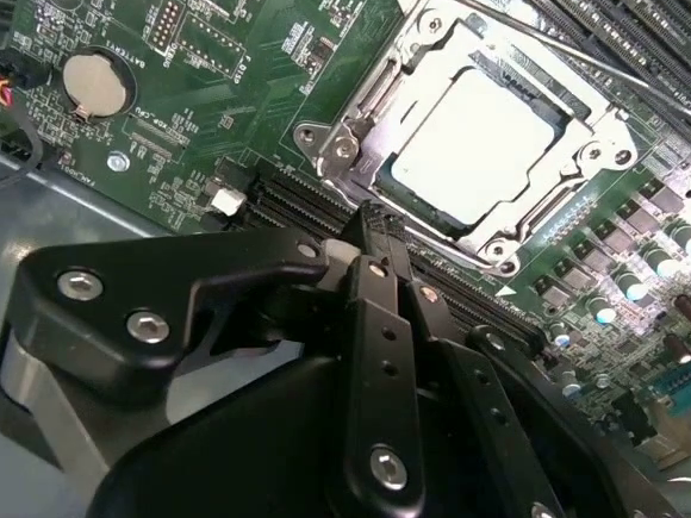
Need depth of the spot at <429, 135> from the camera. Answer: 6.1 in
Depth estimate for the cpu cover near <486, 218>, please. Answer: 6.7 in
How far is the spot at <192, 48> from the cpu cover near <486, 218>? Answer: 4.5 in
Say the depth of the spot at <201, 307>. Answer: 3.4 in
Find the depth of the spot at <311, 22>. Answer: 5.7 in
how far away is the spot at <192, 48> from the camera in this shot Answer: 5.8 in
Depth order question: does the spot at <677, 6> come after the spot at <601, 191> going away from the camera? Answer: Nope
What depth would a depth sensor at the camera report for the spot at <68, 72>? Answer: 5.8 in
